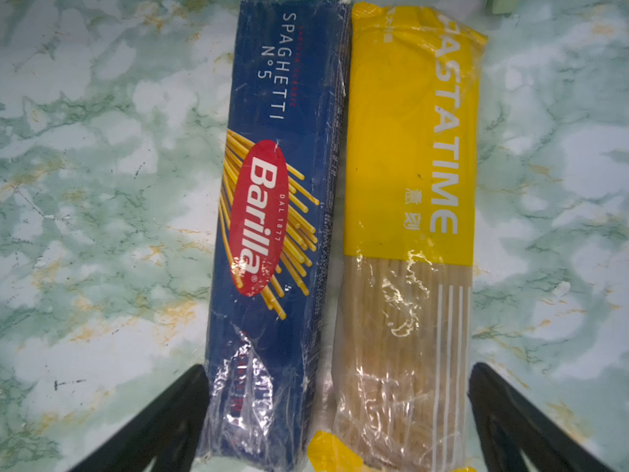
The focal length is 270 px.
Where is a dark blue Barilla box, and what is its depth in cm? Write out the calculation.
Pixel: (277, 199)
Edges: (217, 225), (330, 237)
Apparent size = √((330 − 217)² + (237 − 225)²) = 114 px
Actual size ≈ 6.7 cm
Distance from the camera = focal length × actual size / apparent size = 270 × 6.7 / 114 = 15.9 cm
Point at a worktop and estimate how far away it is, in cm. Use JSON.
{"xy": [77, 199], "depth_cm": 22.1}
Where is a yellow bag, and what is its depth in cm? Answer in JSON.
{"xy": [411, 136], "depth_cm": 15.5}
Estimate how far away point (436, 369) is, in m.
0.141
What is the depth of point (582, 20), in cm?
17.7
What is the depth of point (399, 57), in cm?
16.1
